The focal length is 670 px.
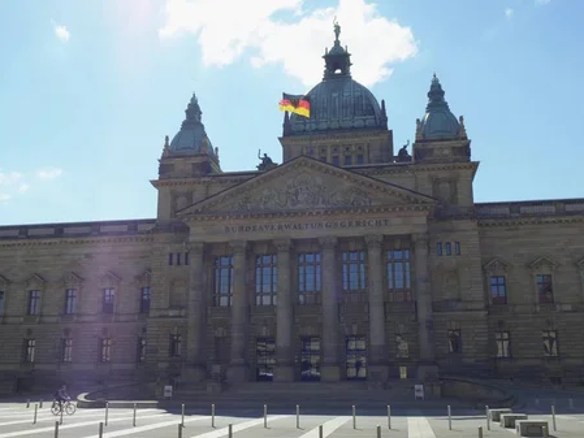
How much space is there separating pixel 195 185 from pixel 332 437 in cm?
4119

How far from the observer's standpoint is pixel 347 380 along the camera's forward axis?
54.5 m

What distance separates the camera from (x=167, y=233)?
61775 millimetres

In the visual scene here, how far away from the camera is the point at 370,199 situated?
55594 mm

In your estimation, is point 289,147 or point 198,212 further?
point 289,147

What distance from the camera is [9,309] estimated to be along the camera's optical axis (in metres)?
65.4

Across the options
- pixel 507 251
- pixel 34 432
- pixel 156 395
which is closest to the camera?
pixel 34 432

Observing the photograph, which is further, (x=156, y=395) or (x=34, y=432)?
(x=156, y=395)

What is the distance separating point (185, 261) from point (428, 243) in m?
21.7

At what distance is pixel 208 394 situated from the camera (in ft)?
161

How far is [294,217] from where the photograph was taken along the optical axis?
56250 mm

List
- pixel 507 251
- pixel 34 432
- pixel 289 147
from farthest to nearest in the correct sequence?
pixel 289 147, pixel 507 251, pixel 34 432

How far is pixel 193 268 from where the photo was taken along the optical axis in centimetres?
5754

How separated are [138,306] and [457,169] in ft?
104

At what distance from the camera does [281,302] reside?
5501 centimetres

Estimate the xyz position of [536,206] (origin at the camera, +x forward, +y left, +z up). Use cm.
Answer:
(5808, -2120, 113)

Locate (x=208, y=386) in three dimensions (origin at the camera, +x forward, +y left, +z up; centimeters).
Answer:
(4984, 618, -1245)

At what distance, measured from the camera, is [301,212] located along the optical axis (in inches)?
2202

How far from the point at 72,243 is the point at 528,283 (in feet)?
140

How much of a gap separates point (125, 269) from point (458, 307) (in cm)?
3097

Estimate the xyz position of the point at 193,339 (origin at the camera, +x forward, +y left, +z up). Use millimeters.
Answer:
(55916, 8226, -10065)

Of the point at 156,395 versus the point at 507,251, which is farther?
the point at 507,251

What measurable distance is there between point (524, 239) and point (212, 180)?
2834cm
